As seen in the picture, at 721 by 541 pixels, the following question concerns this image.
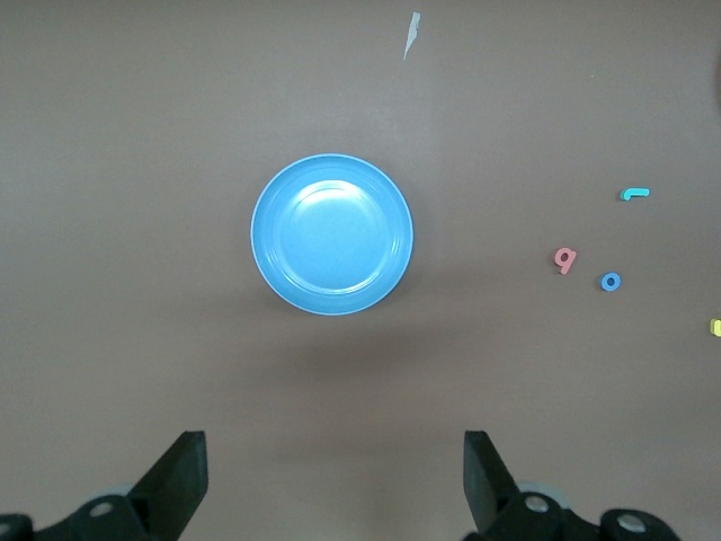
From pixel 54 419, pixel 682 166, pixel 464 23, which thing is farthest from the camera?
pixel 54 419

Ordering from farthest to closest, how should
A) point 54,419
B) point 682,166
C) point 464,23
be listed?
point 54,419 → point 682,166 → point 464,23

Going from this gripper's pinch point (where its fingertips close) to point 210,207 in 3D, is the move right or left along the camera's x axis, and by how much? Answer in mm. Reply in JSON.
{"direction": "left", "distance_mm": 183}

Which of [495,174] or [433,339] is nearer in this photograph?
[495,174]

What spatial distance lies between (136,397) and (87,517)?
556mm

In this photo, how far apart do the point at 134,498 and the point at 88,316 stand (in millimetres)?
544

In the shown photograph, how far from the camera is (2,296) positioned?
55.9 centimetres

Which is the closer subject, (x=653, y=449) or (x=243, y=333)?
(x=243, y=333)

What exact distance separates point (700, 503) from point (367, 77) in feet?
2.501

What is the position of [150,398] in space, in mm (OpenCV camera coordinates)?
(-290, 167, 589)

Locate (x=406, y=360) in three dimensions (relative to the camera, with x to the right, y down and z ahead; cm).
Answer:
(5.7, 11.4, 58.8)

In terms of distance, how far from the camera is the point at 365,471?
61.5 centimetres

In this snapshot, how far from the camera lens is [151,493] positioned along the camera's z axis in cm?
11.4

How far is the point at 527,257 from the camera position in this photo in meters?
0.568

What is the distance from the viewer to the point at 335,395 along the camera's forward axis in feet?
1.949

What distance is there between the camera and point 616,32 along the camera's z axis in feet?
1.713

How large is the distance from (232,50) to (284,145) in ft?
0.410

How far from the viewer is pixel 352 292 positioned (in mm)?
556

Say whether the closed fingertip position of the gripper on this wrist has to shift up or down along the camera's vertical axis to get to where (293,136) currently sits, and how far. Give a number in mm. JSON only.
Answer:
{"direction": "up", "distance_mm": 232}

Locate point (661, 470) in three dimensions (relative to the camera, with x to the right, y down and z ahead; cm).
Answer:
(43.2, 28.3, 62.8)

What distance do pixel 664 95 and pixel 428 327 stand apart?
1.351 ft

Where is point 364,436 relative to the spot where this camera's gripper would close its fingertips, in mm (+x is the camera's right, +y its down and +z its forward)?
(11, 162, 442)

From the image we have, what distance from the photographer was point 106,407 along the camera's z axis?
0.589 meters

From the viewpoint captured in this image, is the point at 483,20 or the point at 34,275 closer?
the point at 483,20

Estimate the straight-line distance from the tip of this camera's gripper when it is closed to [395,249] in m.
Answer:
0.397

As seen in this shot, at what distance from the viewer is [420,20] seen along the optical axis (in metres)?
0.514

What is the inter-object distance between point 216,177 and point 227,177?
0.013 metres
